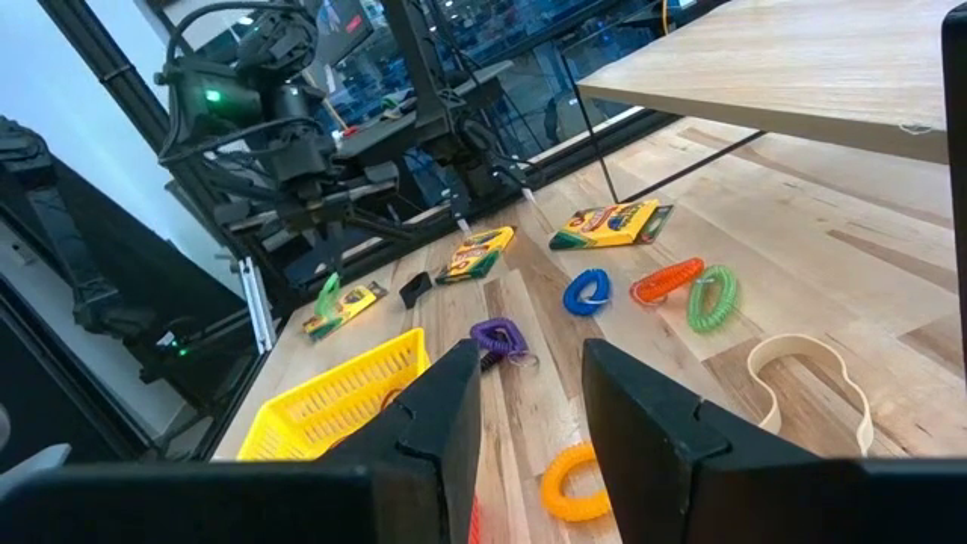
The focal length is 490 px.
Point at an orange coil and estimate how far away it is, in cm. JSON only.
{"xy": [676, 274], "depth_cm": 37.9}
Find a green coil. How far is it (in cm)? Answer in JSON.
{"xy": [703, 322], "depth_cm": 32.8}
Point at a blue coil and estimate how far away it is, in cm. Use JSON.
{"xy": [582, 307], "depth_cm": 40.6}
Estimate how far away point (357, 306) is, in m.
0.645
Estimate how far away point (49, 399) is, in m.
2.002
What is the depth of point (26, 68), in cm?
241.1
